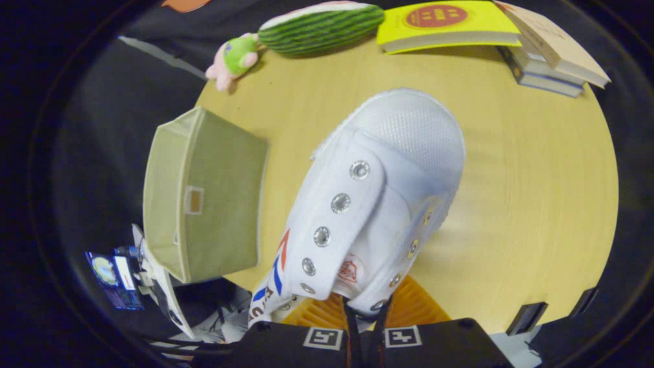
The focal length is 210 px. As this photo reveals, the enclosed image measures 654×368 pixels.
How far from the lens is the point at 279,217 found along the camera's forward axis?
366mm

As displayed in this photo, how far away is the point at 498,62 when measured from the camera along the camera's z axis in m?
0.24

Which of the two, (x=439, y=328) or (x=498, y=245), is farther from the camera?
(x=498, y=245)

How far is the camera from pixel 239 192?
0.33 m

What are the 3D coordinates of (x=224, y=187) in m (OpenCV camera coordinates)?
(-0.159, 0.004, 0.302)

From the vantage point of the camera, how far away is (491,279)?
0.20 metres

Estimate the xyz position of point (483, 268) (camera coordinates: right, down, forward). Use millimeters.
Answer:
(215, 136, 214)

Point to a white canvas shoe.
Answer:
[373,204]

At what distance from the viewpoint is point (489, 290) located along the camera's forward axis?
201 millimetres

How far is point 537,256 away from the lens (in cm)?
17.5

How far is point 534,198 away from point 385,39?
41.1 cm

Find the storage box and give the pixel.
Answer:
(202,201)

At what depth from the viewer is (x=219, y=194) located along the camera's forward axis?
0.29 meters

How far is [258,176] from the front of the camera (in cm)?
37.6

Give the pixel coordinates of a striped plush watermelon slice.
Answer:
(321, 26)

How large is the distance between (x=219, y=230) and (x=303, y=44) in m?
0.43

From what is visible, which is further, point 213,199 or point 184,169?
point 213,199

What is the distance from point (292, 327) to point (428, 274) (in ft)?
0.83

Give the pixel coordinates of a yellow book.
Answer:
[444,26]

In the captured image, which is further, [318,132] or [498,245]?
[318,132]

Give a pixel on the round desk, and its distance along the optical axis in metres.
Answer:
[525, 210], 0.200 metres

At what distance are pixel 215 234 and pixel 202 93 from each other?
2.166 ft
